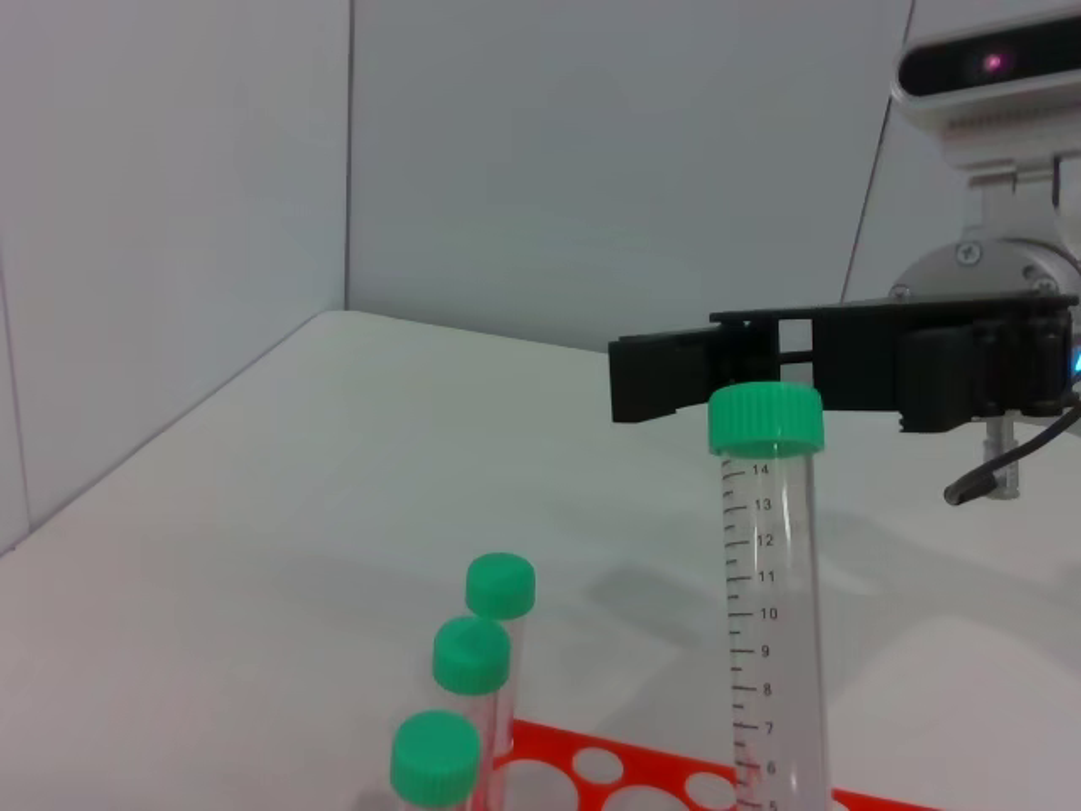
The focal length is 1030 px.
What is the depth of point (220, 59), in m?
0.573
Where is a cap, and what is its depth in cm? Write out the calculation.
Position in the image: (436, 744)
Endpoints: (393, 755), (479, 763)
Apparent size = sqrt((479 - 393)^2 + (763 - 755)^2) = 86 px
Physical size: about 2.0 cm
Distance from the camera = focal length * physical size / apparent size = 1030 * 2.0 / 86 = 24.0 cm
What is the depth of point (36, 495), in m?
0.497
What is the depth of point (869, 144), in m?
0.710
